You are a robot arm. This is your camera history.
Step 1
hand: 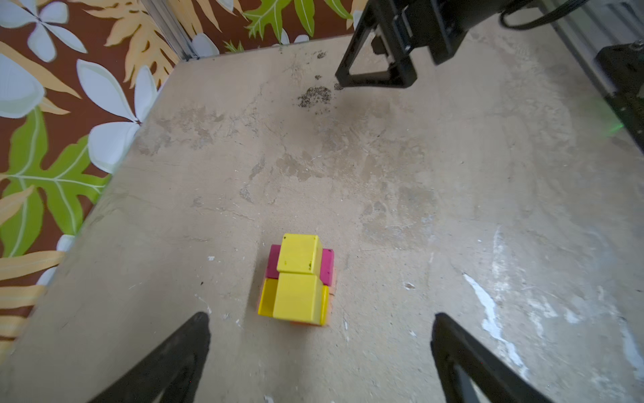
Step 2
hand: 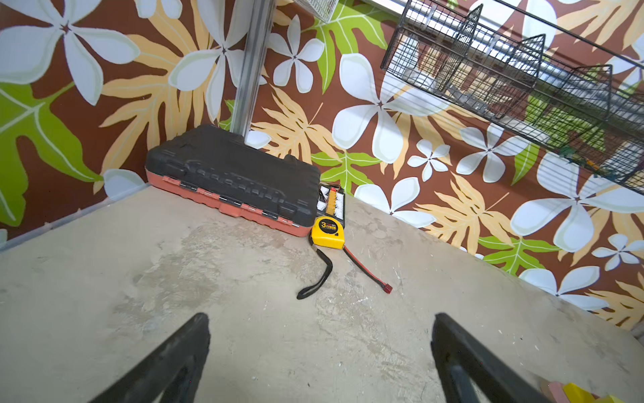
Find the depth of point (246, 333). Depth: 236 millimetres.
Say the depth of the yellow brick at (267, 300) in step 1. Its depth is about 195 millimetres.
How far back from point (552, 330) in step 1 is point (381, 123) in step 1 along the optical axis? Around 134 millimetres deeper.
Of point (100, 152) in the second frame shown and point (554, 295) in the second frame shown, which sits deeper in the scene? Point (554, 295) in the second frame shown is farther.
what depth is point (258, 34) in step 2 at The depth is 519 millimetres.
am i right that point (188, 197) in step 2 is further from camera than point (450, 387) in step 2 yes
